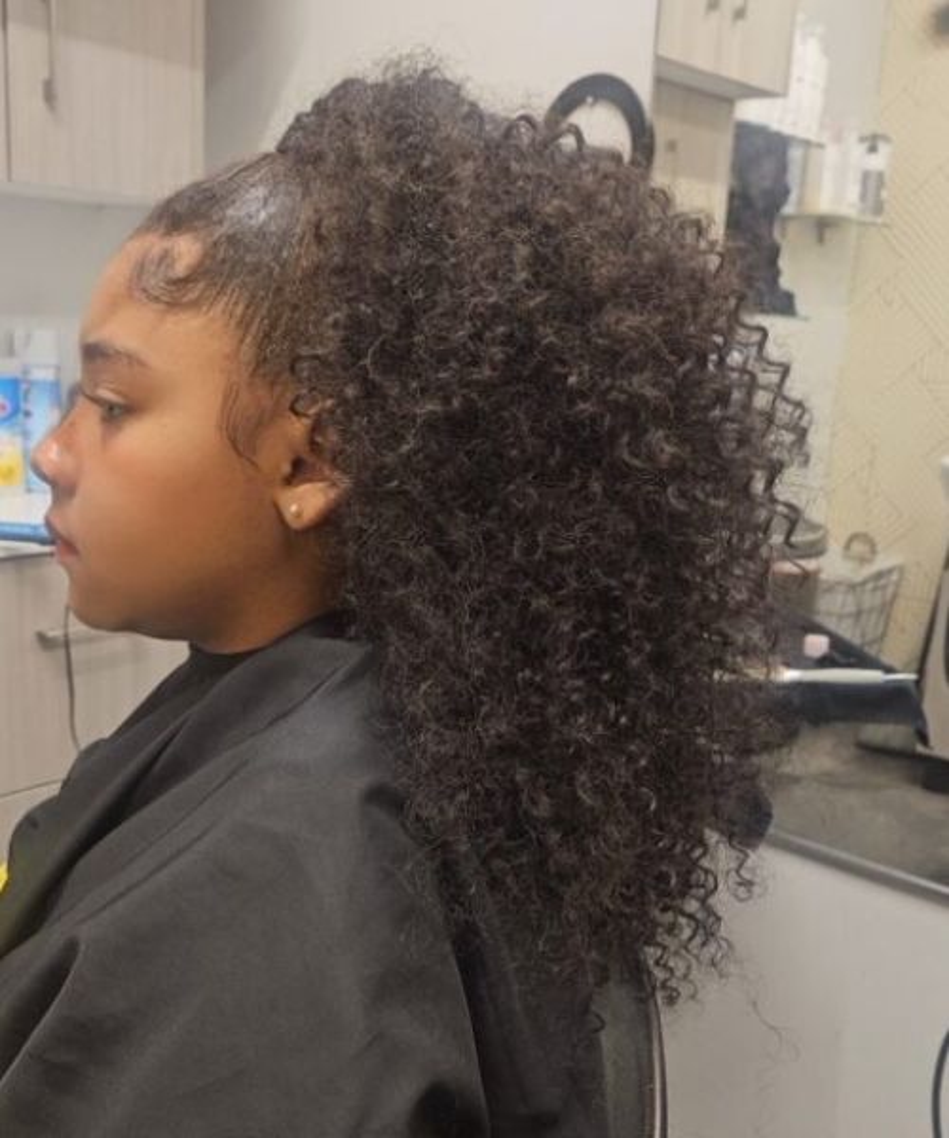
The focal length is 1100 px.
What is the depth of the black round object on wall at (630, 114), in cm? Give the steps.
Opposite edges: (548, 107), (654, 154)
True size ~ 17.3 cm
Apparent size = sqrt((654 - 548)**2 + (154 - 107)**2) = 116 px
Depth = focal length * true size / apparent size = 1100 * 17.3 / 116 = 164.1 cm
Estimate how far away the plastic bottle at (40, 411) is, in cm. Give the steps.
Opposite edges: (39, 327), (44, 493)
True size ~ 31.5 cm
Apparent size = sqrt((44 - 39)**2 + (493 - 327)**2) = 166 px
Depth = focal length * true size / apparent size = 1100 * 31.5 / 166 = 208.7 cm
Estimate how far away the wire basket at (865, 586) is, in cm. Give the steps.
Opposite edges: (871, 535), (843, 637)
True size ~ 14.6 cm
Apparent size = sqrt((871 - 843)**2 + (637 - 535)**2) = 106 px
Depth = focal length * true size / apparent size = 1100 * 14.6 / 106 = 151.5 cm
